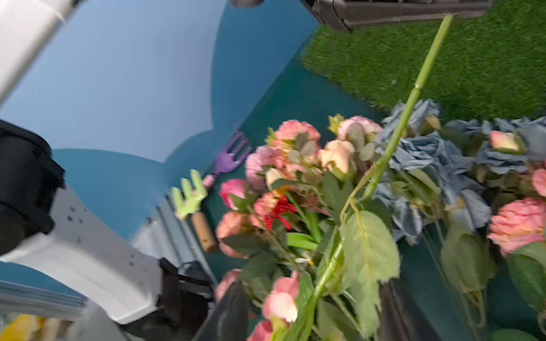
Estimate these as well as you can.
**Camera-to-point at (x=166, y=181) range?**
0.825 metres

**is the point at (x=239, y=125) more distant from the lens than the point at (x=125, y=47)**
yes

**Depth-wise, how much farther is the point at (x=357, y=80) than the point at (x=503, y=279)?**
0.254 metres

